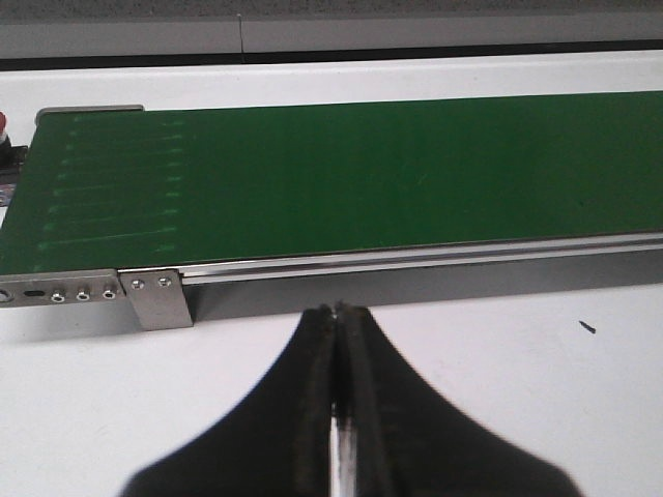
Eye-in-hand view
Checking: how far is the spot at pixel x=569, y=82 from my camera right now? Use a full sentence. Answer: The spot at pixel x=569, y=82 lies at roughly 57 centimeters from the camera.
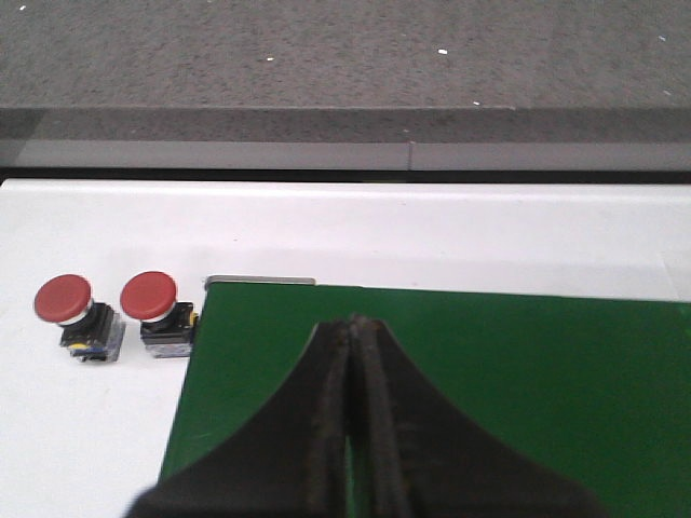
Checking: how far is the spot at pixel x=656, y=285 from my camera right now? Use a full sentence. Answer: The spot at pixel x=656, y=285 lies at roughly 44 centimeters from the camera.
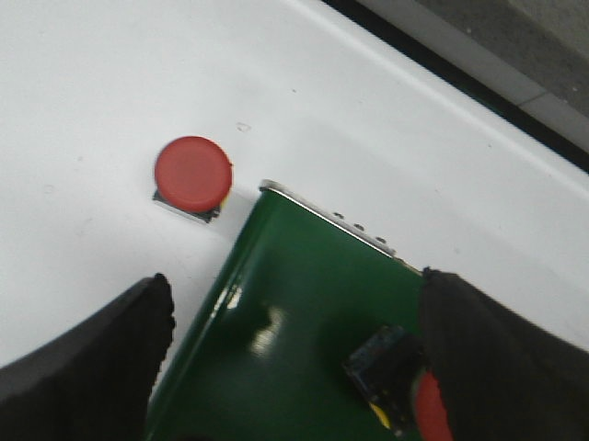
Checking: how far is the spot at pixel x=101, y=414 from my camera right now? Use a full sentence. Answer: The spot at pixel x=101, y=414 lies at roughly 8 centimeters from the camera.
